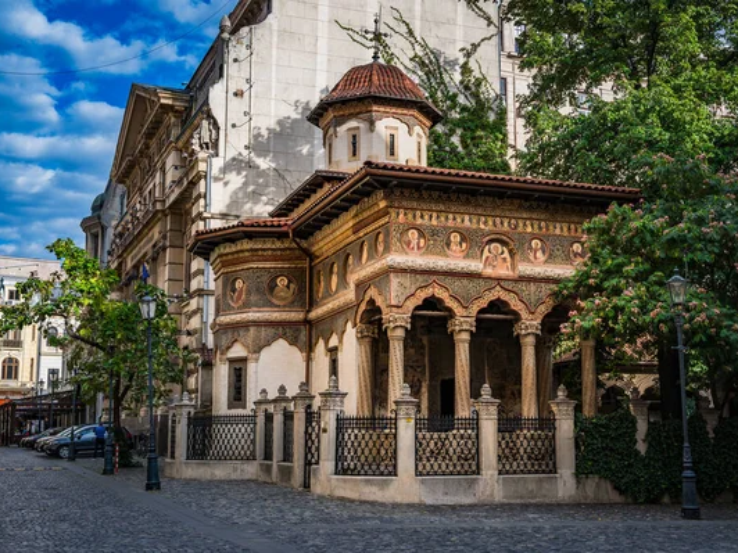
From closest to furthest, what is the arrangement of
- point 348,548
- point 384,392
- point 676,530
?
point 348,548 < point 676,530 < point 384,392

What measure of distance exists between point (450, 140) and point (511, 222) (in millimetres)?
14110

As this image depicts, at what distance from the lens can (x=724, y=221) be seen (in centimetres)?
1837

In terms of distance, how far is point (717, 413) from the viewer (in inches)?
756

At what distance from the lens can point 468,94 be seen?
121ft

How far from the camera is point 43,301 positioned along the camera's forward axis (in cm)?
2893

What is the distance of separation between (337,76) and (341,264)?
542 inches

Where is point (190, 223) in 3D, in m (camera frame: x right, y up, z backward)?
(-6.80, 2.01, -36.42)

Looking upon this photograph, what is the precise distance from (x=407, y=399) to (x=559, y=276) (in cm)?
585

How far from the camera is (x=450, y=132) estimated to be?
35.1m

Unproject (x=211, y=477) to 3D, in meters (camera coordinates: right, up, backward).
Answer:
(-3.92, -5.01, -23.77)

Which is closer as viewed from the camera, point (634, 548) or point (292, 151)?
point (634, 548)

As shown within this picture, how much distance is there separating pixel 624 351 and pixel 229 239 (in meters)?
11.9

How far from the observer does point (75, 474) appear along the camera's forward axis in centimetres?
2666

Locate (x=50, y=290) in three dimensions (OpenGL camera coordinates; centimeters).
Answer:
(-1001, -44, -3009)

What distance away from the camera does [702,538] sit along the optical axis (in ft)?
42.4

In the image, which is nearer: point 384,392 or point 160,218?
point 384,392

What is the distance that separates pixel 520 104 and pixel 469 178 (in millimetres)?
12466

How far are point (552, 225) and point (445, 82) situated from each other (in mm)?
16114

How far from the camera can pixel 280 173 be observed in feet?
113

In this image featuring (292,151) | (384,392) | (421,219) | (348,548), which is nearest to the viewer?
(348,548)

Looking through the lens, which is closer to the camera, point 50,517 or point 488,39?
point 50,517

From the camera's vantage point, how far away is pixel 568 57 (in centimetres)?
2810
